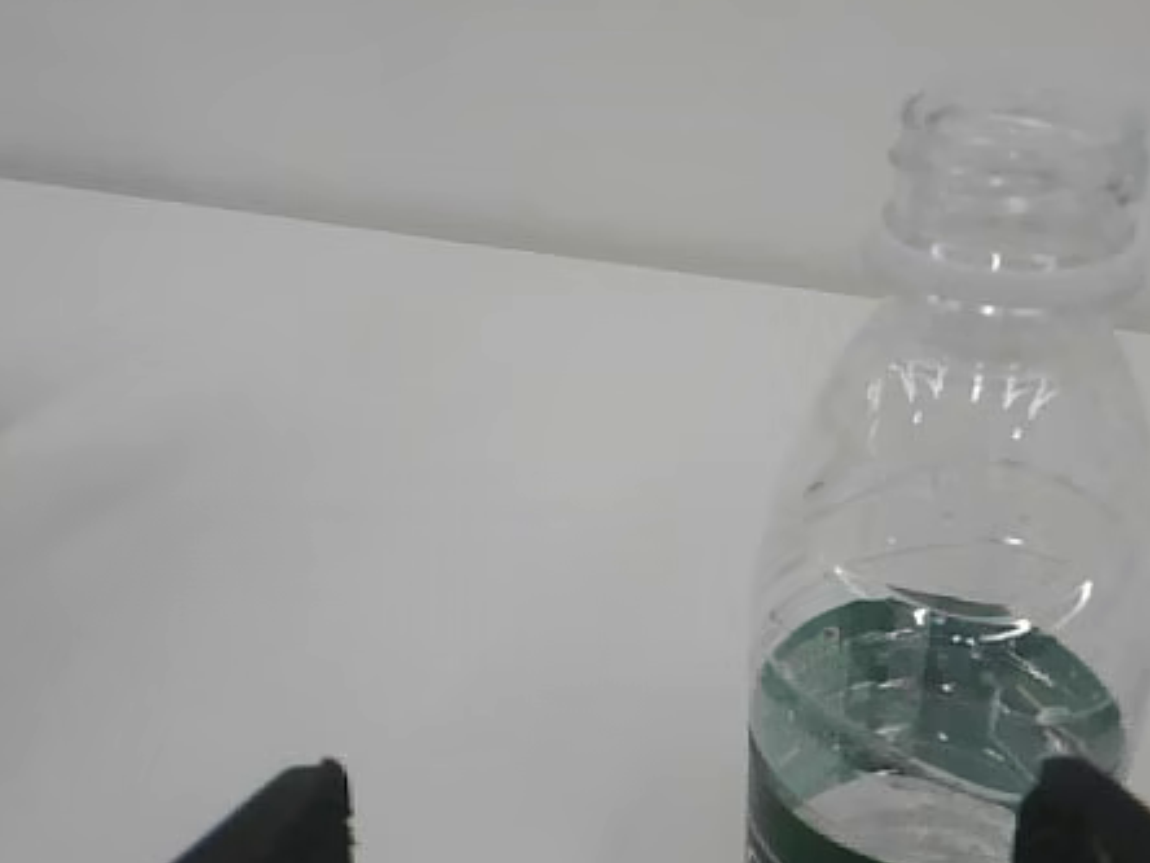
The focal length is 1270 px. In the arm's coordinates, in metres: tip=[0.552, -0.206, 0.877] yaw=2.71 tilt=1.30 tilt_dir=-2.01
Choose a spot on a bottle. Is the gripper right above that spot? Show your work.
Bottle: pixel (951, 615)
Going straight down, the gripper lands: below the picture
Error right in the picture ≈ 0.038 m
Error up in the picture ≈ 0.043 m
Picture right, in the arm's axes = (cos(yaw), sin(yaw)) = (cos(2.71), sin(2.71)) = (-0.908, 0.418)
Picture up, in the arm's axes = (-sin(yaw), cos(yaw)) = (-0.418, -0.908)
Move = error right × picture right + error up × picture up = 0.038 × (-0.908, 0.418) + 0.043 × (-0.418, -0.908) = (-0.052, -0.023) m
Goal = tip + move = (0.552, -0.206) + (-0.052, -0.023) = (0.500, -0.229) m
Distance to move = √((-0.052)² + (-0.023)²) = 0.057 m
Lined up (within 0.02 m)? 0.057 ≥ 0.02, so no
